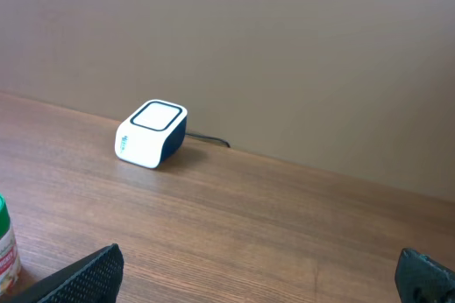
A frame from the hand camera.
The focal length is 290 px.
Q: Would the gripper have to move left or right to meet the jar?
A: left
Q: In the approach direction, what's the distance between the fingertips and the jar?
A: approximately 0.111 meters
